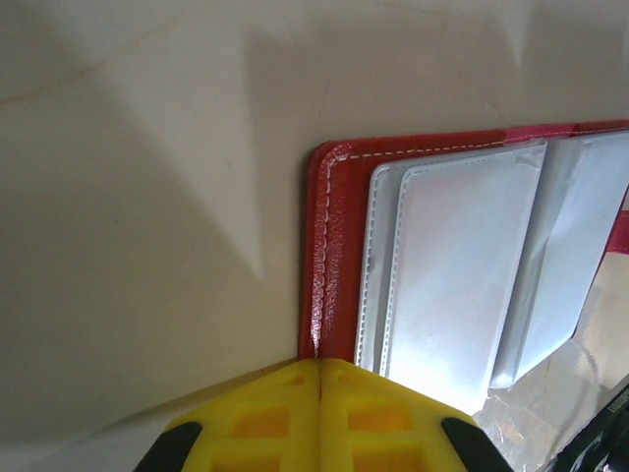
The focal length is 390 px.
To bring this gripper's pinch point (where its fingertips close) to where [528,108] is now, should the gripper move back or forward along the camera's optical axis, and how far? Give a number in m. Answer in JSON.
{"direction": "forward", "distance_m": 0.018}

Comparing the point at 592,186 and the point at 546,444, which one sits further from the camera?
the point at 546,444

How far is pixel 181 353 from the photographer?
0.07m

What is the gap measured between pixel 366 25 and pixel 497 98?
0.05 meters

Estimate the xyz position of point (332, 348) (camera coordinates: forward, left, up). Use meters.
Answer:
(0.089, -0.004, -0.026)

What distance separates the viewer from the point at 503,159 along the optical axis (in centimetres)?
10.1

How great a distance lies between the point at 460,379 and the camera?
0.418 ft

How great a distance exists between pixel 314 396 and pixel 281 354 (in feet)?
0.06

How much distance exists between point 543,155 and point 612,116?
62mm

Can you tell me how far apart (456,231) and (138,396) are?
8.0 cm

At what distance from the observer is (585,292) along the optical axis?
17.2 cm

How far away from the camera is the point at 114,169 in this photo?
56mm

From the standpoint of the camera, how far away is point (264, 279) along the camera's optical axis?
3.09 inches

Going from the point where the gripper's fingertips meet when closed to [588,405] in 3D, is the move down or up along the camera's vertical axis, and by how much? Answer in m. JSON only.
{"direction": "down", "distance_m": 0.098}

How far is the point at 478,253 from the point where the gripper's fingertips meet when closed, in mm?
56

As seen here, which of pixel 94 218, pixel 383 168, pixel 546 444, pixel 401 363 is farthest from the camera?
pixel 546 444

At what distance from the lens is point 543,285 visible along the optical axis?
0.14m

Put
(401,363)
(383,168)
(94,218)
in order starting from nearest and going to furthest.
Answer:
(94,218)
(383,168)
(401,363)

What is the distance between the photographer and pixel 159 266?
6.5cm

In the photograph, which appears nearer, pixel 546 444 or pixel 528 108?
pixel 528 108

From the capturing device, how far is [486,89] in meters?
0.10

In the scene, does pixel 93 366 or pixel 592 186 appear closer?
pixel 93 366

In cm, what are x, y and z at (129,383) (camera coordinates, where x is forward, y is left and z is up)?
(6.9, 3.4, -2.7)

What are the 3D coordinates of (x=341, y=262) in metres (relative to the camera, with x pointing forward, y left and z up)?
(0.081, -0.006, -0.006)

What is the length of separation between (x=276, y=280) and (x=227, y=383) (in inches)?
0.97

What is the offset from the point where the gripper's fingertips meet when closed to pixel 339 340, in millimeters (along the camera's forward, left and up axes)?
(-5, -4, 11)

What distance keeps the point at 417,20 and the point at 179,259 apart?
0.07 metres
